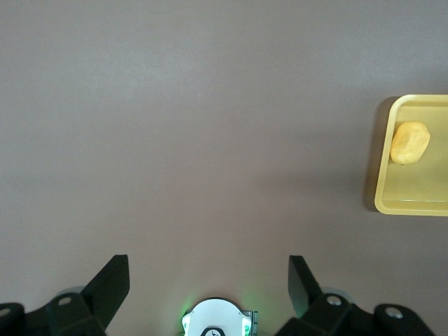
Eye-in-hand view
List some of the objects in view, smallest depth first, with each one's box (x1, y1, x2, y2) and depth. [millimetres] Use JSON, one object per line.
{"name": "yellow potato", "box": [391, 121, 430, 164], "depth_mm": 529}
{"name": "yellow plastic tray", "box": [374, 94, 448, 216], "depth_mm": 593}

